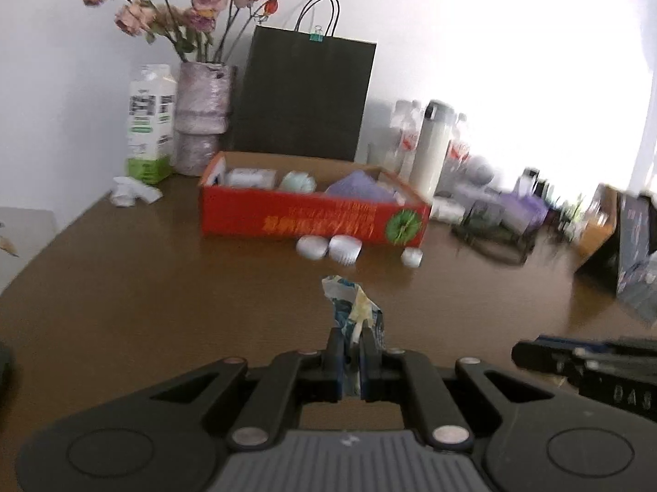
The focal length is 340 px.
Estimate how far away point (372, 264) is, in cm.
45.4
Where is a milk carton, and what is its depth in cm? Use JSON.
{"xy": [154, 90], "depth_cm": 49.7}
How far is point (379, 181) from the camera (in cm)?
69.1
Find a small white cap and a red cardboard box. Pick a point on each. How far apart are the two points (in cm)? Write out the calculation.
Small white cap: pixel (313, 248), depth ≈ 44.2 cm
Red cardboard box: pixel (252, 212), depth ≈ 43.3 cm
Gap in the image plane ≈ 9.2 cm
Depth gap = 44.2 - 43.3 = 0.9 cm
Distance = √(gap in the image plane² + depth gap²) = √(9.2² + 0.9²) = 9.2 cm
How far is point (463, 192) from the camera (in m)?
0.696
